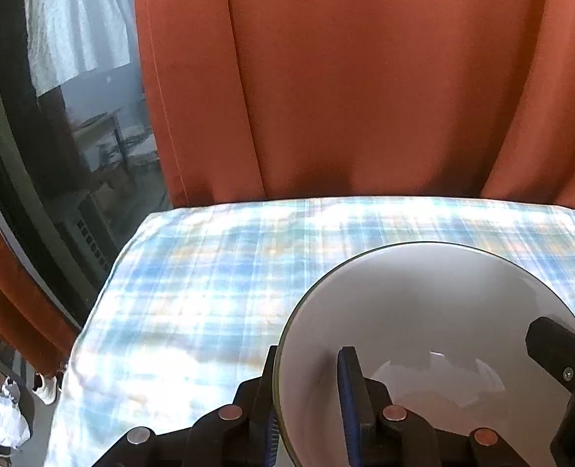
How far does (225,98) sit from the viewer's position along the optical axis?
1.374 ft

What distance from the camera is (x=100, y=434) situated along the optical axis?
23.7 centimetres

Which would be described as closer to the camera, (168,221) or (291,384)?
(291,384)

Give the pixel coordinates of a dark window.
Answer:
[75,138]

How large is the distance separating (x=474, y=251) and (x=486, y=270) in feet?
0.034

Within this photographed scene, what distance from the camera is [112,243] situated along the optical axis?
149.3 cm

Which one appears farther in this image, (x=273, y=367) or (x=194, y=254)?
(x=194, y=254)

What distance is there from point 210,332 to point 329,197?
1.034ft

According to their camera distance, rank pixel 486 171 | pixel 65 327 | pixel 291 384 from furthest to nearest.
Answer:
pixel 65 327 > pixel 486 171 > pixel 291 384

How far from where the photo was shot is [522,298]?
103 millimetres

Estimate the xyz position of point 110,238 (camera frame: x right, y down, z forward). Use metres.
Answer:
(-0.975, -0.001, 1.476)

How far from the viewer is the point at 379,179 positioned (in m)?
0.528

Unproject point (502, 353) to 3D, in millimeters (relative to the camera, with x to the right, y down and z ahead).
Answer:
(102, 54, 110)

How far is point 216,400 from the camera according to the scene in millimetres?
278

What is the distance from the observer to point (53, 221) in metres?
1.028

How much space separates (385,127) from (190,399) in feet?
1.552

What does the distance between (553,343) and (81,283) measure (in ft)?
4.931

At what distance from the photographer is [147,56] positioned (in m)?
0.404
